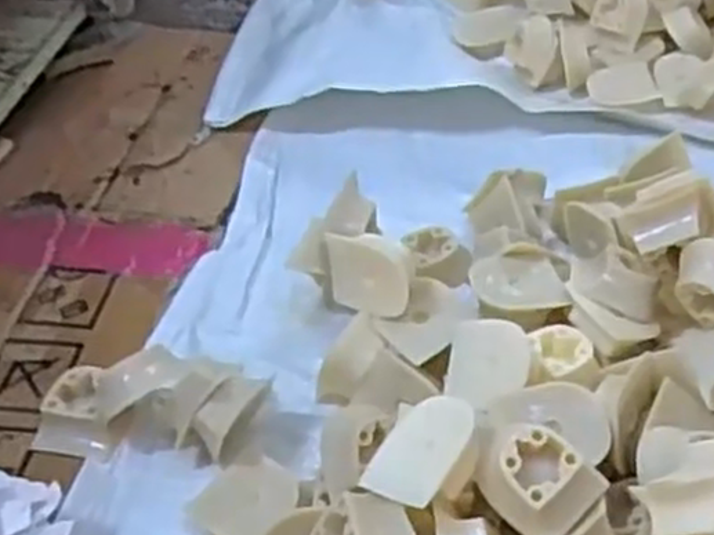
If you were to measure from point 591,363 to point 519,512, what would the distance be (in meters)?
0.10

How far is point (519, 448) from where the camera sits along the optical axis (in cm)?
40.4

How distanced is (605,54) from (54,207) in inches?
15.16

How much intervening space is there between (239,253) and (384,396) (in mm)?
162

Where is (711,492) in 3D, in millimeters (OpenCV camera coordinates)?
(137, 87, 372)

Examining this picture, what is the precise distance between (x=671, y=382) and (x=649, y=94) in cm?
29.2

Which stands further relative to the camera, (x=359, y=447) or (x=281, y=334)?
(x=281, y=334)

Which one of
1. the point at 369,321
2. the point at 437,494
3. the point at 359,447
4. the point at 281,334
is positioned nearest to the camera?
the point at 437,494

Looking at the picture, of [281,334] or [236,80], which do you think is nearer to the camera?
[281,334]

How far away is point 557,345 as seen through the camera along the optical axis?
1.561 feet

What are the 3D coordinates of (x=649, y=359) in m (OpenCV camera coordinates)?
(0.134, 0.042, 0.448)

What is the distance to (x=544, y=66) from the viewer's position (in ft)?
2.29

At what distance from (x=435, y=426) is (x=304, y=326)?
0.555 feet

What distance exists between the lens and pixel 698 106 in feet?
2.14

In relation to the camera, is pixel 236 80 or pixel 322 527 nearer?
pixel 322 527

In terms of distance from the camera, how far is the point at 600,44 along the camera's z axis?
0.72m

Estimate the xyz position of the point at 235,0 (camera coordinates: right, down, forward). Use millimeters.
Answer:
(-96, -217, 848)

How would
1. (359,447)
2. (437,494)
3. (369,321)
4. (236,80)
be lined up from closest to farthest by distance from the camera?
(437,494) < (359,447) < (369,321) < (236,80)

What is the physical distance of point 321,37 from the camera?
0.78 m

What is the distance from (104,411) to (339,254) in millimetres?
136

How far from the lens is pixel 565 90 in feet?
2.29

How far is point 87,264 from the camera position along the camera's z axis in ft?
2.04

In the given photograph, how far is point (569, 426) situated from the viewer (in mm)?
428
